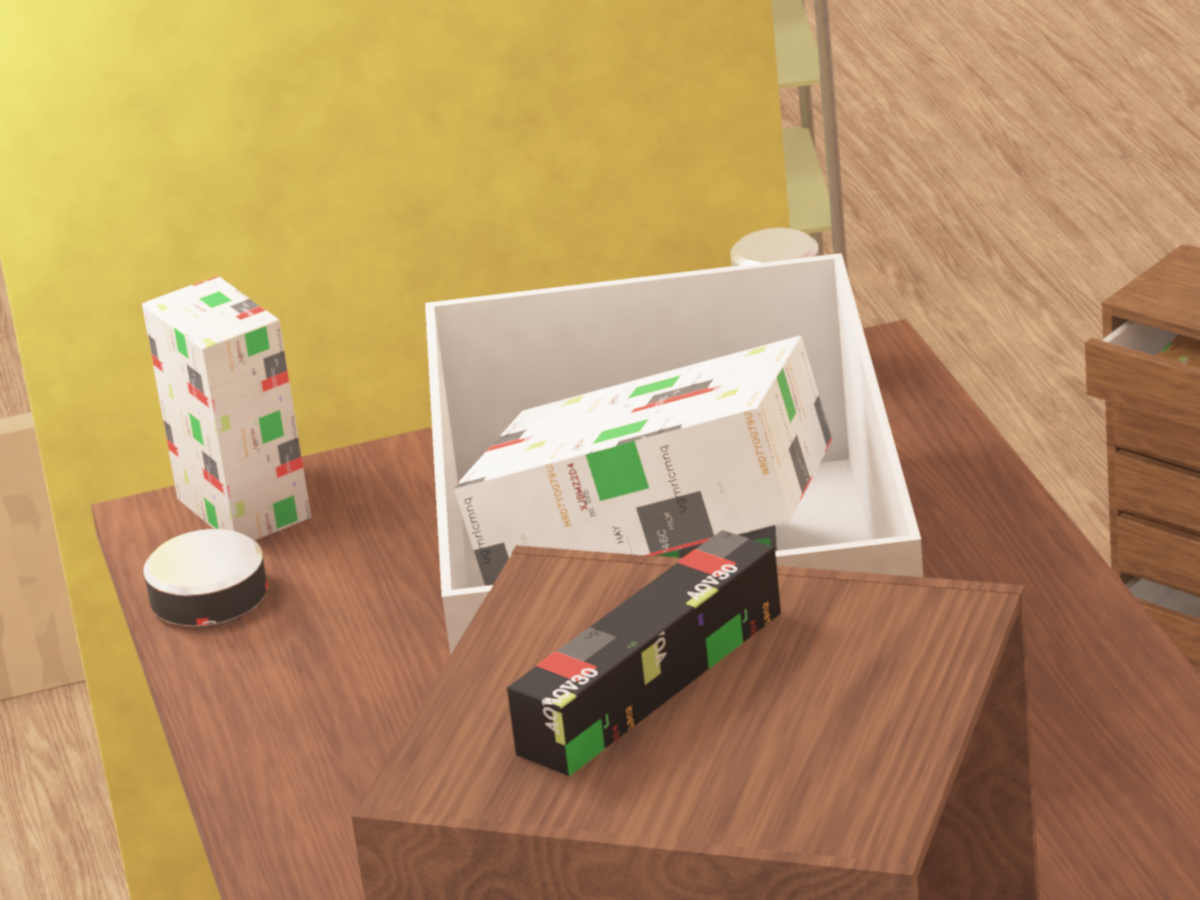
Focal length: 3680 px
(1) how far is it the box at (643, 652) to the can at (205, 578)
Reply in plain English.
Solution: The actual distance between the box at (643, 652) and the can at (205, 578) is close to 0.69 m.
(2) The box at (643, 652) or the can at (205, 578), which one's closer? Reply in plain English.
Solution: Between the can at (205, 578) and the box at (643, 652), the lens is nearest to the box.
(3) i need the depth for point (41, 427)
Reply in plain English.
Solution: The camera is separated from point (41, 427) by 3.11 m.
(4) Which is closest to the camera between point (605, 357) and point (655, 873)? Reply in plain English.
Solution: In the comparison between point (605, 357) and point (655, 873), the closer to the camera is point (655, 873).
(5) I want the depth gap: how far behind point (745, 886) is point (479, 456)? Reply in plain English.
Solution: Point (479, 456) is more remote from the camera than point (745, 886) by 0.81 m.
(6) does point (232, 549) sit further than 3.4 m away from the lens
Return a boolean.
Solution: false
